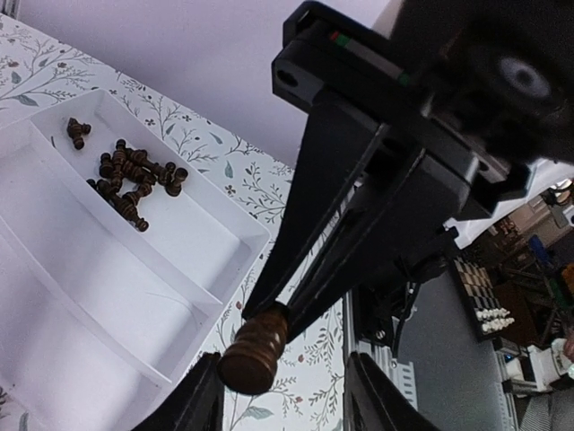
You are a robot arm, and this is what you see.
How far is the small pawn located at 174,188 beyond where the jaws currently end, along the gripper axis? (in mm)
227
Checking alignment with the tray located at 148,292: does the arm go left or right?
left
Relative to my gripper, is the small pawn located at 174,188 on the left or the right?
left
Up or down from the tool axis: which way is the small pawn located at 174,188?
down
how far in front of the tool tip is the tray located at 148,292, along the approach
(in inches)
5
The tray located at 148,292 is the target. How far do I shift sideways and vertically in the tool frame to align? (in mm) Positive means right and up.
[-117, -78]
